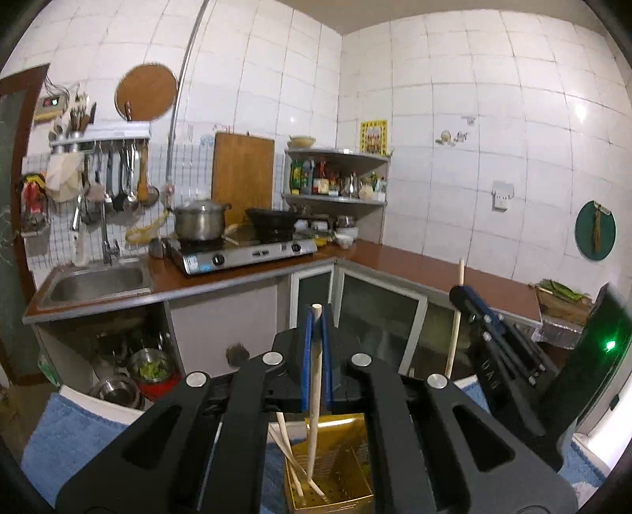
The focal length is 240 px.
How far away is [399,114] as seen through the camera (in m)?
1.504

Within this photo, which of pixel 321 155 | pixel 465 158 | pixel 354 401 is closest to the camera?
pixel 354 401

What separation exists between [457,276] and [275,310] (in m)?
0.987

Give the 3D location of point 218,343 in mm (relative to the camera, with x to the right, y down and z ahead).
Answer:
(-446, 415, 1000)

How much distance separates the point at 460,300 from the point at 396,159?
1.652 meters

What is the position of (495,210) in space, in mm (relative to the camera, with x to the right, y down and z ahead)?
(1079, -252, 1162)

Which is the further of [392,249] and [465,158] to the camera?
[392,249]

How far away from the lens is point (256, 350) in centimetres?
118.5

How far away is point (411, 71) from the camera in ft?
4.409

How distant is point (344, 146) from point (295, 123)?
0.480 meters

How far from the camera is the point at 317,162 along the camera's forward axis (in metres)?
1.589

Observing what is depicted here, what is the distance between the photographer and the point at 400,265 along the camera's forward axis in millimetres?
1269

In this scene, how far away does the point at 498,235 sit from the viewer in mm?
1170

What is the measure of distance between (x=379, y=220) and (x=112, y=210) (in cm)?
171.4

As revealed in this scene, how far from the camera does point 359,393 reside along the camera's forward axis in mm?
65

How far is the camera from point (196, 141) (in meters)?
1.170

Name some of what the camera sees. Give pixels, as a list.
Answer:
- yellow holder (348, 466)

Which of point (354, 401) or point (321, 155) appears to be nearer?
point (354, 401)
